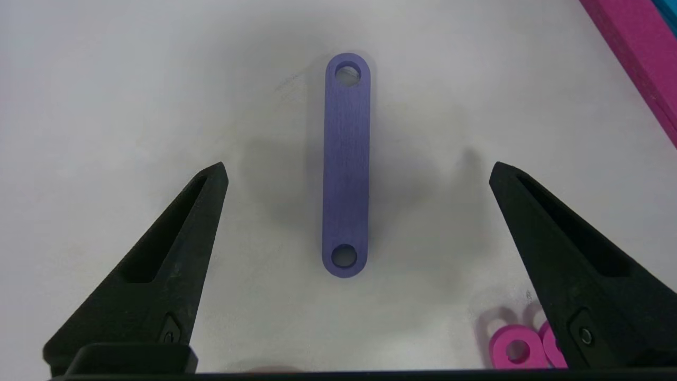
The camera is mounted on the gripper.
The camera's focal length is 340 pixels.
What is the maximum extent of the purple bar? 3.5 inches
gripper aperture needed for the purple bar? 0.7 inches
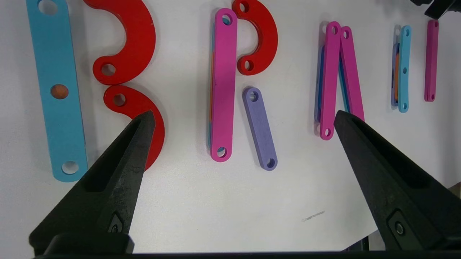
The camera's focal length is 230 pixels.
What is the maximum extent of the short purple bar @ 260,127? 3.5 inches
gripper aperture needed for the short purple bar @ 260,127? 0.8 inches
